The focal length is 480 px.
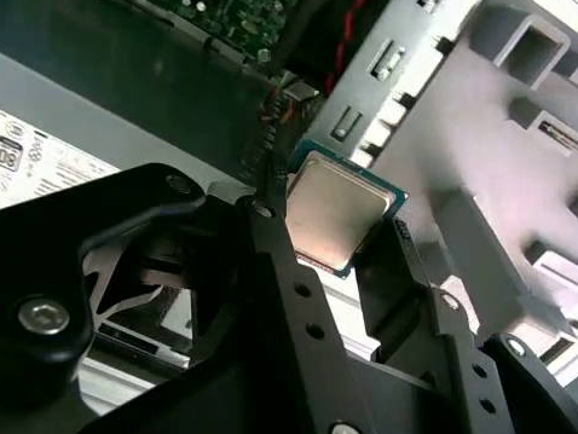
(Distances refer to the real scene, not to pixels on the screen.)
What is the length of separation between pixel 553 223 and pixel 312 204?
275 millimetres

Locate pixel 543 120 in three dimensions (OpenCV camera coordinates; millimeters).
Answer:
(155, -59, 290)

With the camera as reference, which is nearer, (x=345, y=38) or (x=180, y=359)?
(x=345, y=38)

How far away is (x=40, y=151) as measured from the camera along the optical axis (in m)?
0.175

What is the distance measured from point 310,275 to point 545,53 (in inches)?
9.51

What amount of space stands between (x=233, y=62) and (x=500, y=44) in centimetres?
15.5

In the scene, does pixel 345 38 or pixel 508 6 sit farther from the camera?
pixel 508 6

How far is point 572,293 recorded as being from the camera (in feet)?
1.244

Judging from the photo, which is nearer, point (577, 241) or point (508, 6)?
point (508, 6)

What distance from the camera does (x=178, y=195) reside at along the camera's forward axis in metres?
0.104

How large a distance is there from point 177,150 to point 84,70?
0.048 m

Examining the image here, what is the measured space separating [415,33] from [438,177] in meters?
0.213

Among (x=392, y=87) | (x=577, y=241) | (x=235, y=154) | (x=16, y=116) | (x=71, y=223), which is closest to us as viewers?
(x=71, y=223)

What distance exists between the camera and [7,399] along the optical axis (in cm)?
6.1

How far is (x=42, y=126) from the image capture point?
0.560ft

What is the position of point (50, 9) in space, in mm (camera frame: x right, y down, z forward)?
(-104, -90, 212)

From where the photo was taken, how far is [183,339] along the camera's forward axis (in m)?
0.201

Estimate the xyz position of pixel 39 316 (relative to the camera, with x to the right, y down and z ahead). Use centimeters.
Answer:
(-3.4, 1.3, 6.4)

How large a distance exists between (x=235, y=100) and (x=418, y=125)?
13.5 centimetres

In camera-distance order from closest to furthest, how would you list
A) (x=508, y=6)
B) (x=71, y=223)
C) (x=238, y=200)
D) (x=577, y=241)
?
(x=71, y=223) → (x=238, y=200) → (x=508, y=6) → (x=577, y=241)

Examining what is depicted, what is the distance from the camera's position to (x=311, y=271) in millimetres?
95

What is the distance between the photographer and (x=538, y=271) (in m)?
0.369

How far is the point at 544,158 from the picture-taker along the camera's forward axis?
0.327 m
